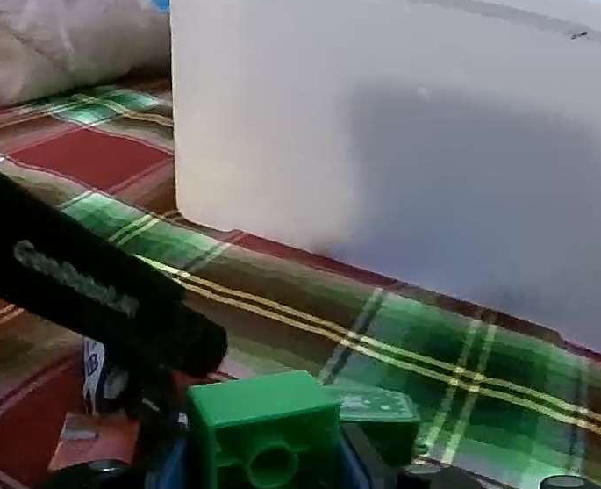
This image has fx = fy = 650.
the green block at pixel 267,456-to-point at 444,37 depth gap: 10.8 cm
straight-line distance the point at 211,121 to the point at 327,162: 6.1 cm
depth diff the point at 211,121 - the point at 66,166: -6.3 cm
